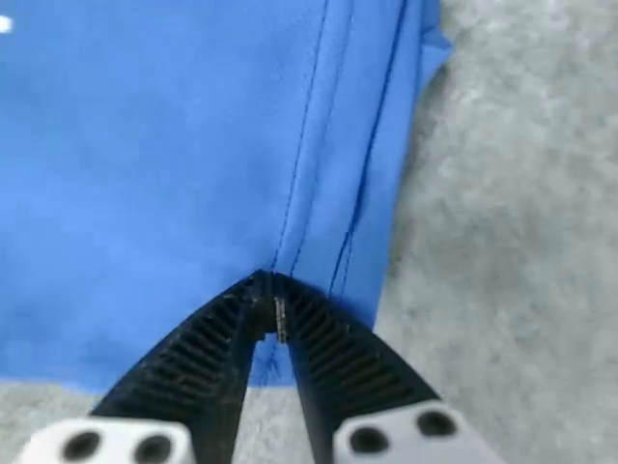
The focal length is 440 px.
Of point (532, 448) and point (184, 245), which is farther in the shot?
point (532, 448)

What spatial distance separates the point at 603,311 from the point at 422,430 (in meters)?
0.108

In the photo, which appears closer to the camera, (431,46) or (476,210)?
(431,46)

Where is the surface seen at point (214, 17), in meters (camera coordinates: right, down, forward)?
(-0.021, -0.049, 0.105)

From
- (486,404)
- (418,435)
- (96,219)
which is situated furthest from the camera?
(486,404)

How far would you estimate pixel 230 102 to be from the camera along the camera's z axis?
11.3 centimetres

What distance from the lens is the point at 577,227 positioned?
13.5cm

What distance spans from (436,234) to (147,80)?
3.68 inches

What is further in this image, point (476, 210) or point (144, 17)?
point (476, 210)

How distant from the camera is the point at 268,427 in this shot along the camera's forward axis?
171 millimetres

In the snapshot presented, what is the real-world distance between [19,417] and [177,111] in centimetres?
14.3

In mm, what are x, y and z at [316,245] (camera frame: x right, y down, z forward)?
(4, 6, 127)

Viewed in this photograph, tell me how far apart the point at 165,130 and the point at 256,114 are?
25mm

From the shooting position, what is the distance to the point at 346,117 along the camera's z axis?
0.371ft

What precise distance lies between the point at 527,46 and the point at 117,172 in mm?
114

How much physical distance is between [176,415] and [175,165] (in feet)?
0.215

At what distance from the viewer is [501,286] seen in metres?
0.144

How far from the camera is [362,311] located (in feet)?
0.449

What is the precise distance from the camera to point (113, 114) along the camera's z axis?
0.376 feet

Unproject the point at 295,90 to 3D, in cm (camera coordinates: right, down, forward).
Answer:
(-0.2, -3.4, 11.2)

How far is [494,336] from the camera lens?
0.153 meters

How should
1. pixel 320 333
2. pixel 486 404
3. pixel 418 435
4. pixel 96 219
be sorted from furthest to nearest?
pixel 486 404
pixel 96 219
pixel 320 333
pixel 418 435

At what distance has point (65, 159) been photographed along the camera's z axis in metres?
0.120
